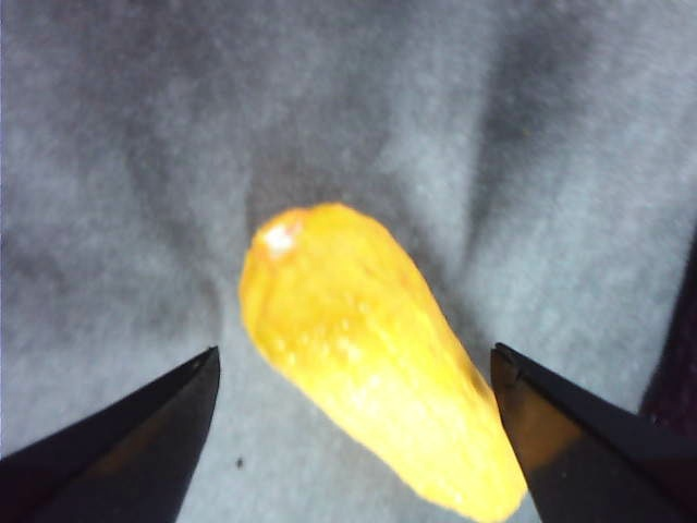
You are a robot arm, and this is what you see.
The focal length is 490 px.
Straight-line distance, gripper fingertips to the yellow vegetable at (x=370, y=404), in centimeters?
1.6 cm
